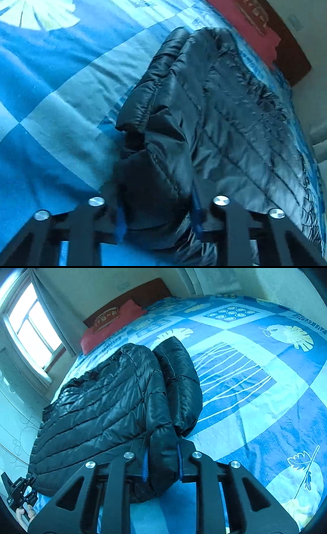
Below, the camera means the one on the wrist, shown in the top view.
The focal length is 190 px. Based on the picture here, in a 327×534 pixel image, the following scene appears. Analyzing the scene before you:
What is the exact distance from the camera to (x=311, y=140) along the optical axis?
0.896 metres

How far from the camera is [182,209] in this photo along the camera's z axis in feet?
0.324

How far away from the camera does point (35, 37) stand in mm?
124

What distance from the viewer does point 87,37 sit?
0.550 feet

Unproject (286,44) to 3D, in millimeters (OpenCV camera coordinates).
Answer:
(1148, -789, 1295)

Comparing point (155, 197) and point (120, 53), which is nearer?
point (155, 197)

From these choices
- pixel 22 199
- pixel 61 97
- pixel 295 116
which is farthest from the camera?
pixel 295 116

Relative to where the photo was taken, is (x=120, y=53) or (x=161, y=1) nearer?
(x=120, y=53)

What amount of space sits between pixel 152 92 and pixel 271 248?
0.126 metres

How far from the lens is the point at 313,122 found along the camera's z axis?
1035mm

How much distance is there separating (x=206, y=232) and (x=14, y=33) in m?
0.202

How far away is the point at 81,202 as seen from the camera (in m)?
0.110

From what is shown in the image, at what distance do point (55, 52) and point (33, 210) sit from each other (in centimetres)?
13.0

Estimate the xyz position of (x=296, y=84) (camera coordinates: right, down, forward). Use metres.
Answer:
(1.322, -0.445, 1.460)

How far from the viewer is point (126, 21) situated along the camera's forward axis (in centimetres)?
23.2

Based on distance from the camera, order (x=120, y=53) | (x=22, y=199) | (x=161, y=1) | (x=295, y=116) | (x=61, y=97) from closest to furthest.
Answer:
(x=22, y=199) < (x=61, y=97) < (x=120, y=53) < (x=161, y=1) < (x=295, y=116)

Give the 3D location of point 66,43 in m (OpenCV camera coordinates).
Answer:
(-0.094, -0.085, 0.146)

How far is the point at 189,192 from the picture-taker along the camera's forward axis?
0.098 meters

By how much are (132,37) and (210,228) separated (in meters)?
0.232

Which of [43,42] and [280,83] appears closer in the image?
[43,42]

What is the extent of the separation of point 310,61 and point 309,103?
569mm

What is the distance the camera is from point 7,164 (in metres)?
0.084
